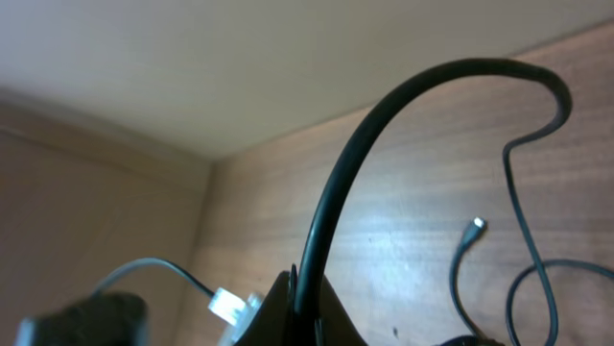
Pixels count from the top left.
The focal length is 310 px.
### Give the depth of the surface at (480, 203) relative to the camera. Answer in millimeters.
387 mm.

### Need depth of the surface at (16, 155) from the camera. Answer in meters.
0.741 m.

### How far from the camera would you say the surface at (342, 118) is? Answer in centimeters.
62.4 cm.

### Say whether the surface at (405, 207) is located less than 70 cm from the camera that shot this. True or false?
True.

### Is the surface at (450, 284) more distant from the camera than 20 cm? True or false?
True.

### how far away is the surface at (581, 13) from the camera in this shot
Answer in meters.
0.346 m.

